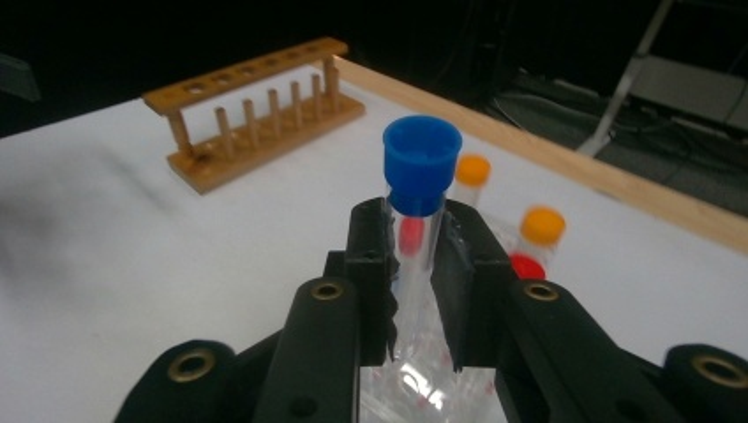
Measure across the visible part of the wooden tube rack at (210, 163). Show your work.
Actual size ≈ 10.7 cm
Edges: (241, 61), (273, 157)
Size in pixels = √((273 - 241)² + (157 - 61)²) = 101 px
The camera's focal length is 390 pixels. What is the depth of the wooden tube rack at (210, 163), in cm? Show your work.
Depth = focal length · actual size / size in pixels = 390 · 10.7 / 101 = 41.3 cm
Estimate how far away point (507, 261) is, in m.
0.074
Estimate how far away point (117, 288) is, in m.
0.299
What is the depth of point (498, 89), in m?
1.773
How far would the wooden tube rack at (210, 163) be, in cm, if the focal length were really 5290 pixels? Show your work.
Depth = focal length · actual size / size in pixels = 5290 · 10.7 / 101 = 560.4 cm
